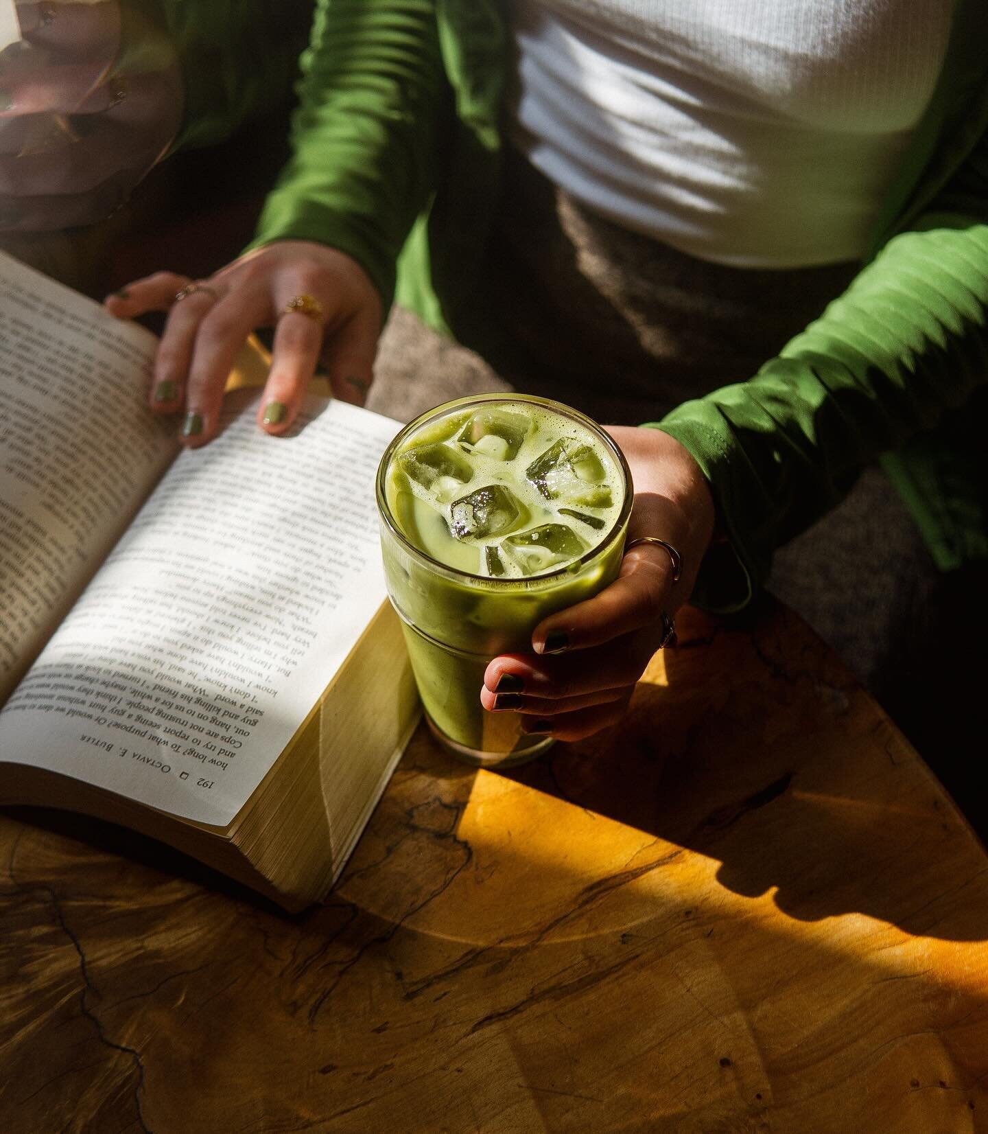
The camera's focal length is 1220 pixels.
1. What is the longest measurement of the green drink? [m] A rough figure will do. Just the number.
0.13
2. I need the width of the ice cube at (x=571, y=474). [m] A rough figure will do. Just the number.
0.03
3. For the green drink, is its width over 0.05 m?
Yes.
